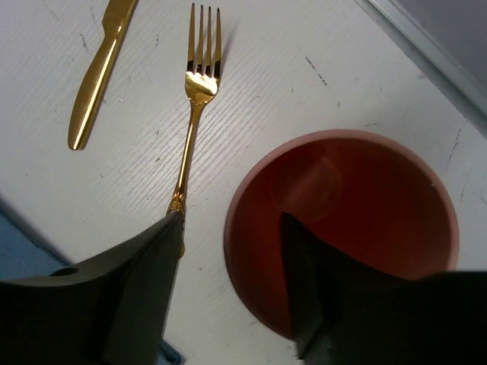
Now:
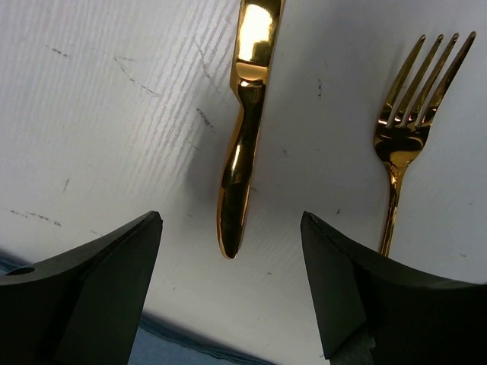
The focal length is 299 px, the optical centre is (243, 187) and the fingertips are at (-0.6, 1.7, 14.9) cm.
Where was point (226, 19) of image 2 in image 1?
out of view
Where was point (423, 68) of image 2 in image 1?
[201, 29]
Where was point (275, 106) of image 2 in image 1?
[129, 46]
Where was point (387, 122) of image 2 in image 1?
[192, 68]
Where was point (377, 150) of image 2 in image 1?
[185, 89]
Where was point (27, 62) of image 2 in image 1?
out of view
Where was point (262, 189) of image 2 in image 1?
[110, 102]
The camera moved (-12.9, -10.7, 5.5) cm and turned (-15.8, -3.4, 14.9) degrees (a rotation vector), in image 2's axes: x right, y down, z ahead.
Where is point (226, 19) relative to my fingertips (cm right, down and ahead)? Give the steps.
In image 1: out of view, so can't triangulate
Depth ≈ 13.6 cm
Right of the camera = (x - centre x) × depth / focal length = (226 - 243) × 13.6 / 299 = -0.8 cm
Down from the camera = (y - centre y) × depth / focal length = (19 - 187) × 13.6 / 299 = -7.6 cm
From the fingertips = (right, down, depth) - fingertips = (-0.8, -7.6, 13.6) - (-0.6, 1.7, 14.9) = (-0.2, -9.3, -1.3) cm
Is that point where the fingertips would close? no
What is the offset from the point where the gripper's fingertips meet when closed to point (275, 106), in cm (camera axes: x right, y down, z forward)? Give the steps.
In image 1: (129, 46)
Lens distortion: small
Corrected for the turn = (129, 46) rotated by (15.8, 3.4, -14.9) degrees = (82, -26)
Disparity in x = 82 - 275 = -193 px
Pixels from centre = 82 - 243 = -161 px
Depth = (focal length × move right - pixels from centre × move ahead) / disparity = (299 × (-12.9) - (-161) × 5.5) / (-193) = (-3857.1 - (-885.5)) / (-193) = -2971.6 / (-193) = 15.4 cm
Right of the camera = (x - centre x) × depth / focal length = (275 - 243) × 15.4 / 299 = 1.6 cm
Down from the camera = (y - centre y) × depth / focal length = (106 - 187) × 15.4 / 299 = -4.2 cm
From the fingertips = (right, down, depth) - fingertips = (1.6, -4.2, 15.4) - (-0.6, 1.7, 14.9) = (2.2, -5.9, 0.5) cm
Is that point where the fingertips would close? no
